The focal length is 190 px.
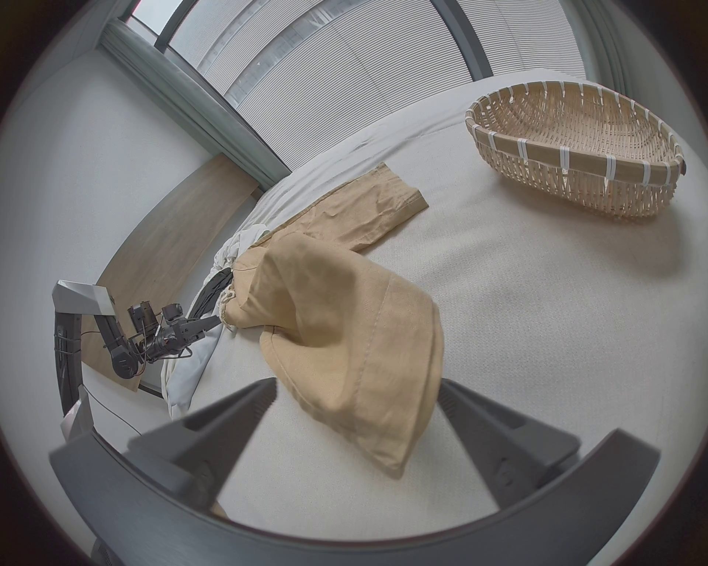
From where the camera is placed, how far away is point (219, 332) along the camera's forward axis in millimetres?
410

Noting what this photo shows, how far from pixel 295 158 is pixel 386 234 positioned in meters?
1.331

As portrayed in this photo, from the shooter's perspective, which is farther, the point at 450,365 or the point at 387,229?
the point at 387,229

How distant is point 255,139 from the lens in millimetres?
996

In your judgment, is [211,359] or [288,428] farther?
[211,359]

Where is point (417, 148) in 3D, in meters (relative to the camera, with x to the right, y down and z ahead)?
(0.135, -0.282, 0.338)

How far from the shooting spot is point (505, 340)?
10.4cm

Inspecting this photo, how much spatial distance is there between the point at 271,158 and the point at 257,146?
127mm

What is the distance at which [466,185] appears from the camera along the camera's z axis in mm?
201

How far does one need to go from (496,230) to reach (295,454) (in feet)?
0.943

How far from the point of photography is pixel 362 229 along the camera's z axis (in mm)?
255

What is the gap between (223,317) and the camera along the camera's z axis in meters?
0.327

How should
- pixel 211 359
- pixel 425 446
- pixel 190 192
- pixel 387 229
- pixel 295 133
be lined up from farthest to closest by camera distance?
pixel 295 133 → pixel 190 192 → pixel 211 359 → pixel 387 229 → pixel 425 446

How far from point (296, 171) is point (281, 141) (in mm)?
294

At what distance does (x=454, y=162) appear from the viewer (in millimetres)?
243

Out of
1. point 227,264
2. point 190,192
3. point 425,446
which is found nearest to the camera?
point 425,446

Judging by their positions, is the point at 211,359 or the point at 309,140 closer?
the point at 211,359

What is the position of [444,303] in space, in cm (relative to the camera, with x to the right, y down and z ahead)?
(7.5, 1.7, 14.7)

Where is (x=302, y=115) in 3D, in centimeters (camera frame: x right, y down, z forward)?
(-32.0, -105.3, 93.9)

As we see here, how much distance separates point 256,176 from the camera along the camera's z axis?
3.970ft

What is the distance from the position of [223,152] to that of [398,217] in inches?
59.51

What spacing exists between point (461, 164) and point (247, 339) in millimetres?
452

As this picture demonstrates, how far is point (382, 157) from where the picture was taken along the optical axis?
40.0cm
